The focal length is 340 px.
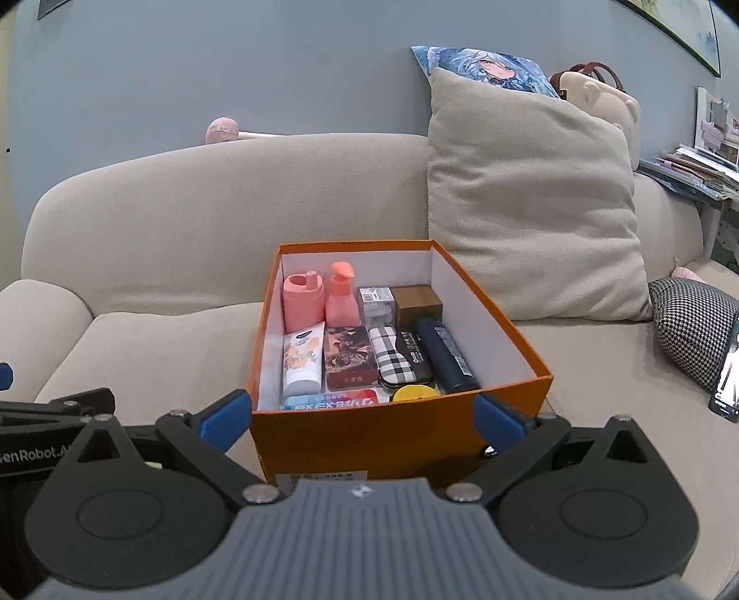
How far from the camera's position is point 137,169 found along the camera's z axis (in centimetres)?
52.8

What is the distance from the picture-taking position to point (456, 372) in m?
0.344

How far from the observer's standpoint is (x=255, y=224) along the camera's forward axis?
0.552 meters

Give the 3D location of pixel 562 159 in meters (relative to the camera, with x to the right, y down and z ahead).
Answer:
(0.303, -0.239, 0.444)

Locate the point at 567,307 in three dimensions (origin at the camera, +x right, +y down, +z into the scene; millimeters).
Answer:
(301, -6, 463)

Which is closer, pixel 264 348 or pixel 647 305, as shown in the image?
pixel 264 348

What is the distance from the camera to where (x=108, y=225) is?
1.712 ft

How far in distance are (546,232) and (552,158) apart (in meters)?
0.122

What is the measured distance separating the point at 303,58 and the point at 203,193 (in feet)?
1.265

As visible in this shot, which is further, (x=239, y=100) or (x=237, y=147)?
(x=239, y=100)

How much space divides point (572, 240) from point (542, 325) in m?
0.143

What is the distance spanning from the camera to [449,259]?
1.341ft

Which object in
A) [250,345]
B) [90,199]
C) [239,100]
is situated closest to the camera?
[250,345]

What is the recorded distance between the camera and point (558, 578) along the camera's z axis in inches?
1.27

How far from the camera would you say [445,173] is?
48.1cm

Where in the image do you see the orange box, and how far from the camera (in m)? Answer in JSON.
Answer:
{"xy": [402, 434], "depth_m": 0.210}

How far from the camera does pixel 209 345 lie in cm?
44.4

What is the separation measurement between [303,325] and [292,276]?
6.5 cm
